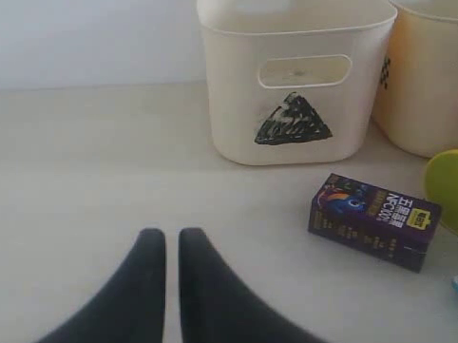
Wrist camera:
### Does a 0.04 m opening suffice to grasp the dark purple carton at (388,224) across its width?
no

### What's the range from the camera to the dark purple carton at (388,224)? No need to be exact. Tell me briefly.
The dark purple carton at (388,224) lies at roughly 0.35 m from the camera.

